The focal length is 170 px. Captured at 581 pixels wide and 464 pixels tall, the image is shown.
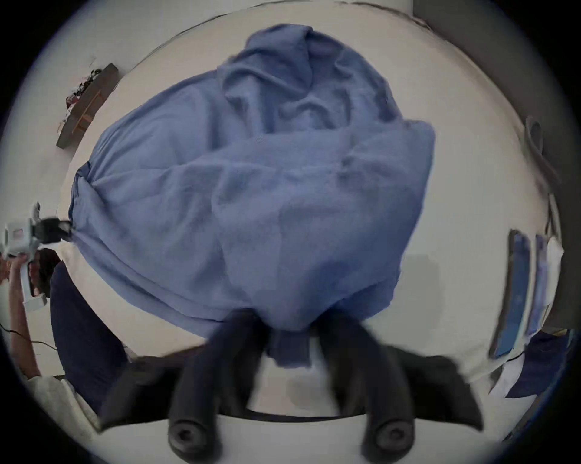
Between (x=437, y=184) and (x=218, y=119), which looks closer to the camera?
(x=437, y=184)

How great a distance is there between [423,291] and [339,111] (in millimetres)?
181

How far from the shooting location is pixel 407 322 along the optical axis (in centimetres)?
10.5

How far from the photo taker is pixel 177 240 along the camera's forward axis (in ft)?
0.393

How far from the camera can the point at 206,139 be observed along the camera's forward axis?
0.154m

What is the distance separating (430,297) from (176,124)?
330mm

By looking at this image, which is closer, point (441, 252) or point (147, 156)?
point (441, 252)

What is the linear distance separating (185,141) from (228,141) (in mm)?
60

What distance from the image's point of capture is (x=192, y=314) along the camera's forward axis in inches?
5.21

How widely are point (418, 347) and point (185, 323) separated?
21.6cm

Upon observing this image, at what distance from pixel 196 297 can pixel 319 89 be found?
0.791ft

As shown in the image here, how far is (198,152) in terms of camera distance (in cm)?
15.2

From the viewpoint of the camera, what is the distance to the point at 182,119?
162 millimetres

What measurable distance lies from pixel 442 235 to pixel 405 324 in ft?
0.264

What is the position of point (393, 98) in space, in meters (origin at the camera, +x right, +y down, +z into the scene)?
(0.112, -0.146, 0.126)

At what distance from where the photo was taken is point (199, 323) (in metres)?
0.132

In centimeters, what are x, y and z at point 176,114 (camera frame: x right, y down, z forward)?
(-15.5, -16.2, 16.3)

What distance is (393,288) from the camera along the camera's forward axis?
0.113m

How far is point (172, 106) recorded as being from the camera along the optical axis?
0.549ft

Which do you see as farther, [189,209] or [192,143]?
[192,143]

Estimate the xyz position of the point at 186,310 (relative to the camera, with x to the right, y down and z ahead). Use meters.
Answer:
(-0.098, 0.074, 0.133)
